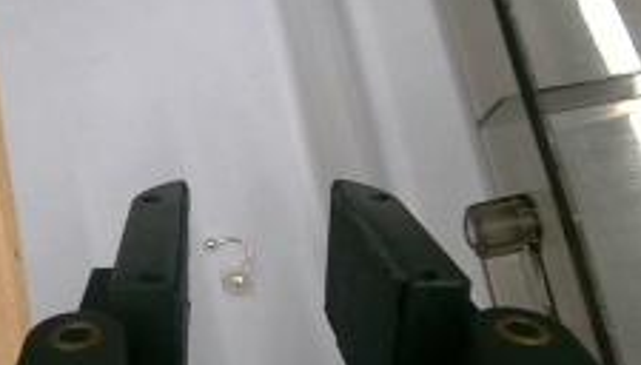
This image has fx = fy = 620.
Along the viewing direction, how far away is the spot at (474,86), in centimeters? Answer: 18
Distance from the spot at (35,181) to the spot at (197,220), in centimeters? Answer: 5
Tell me which of the spot at (35,181) and the spot at (160,195) is more distant from the lens. Answer: spot at (35,181)
How far away does the spot at (240,295) sit from the point where this was shot, in centimeters? Answer: 16
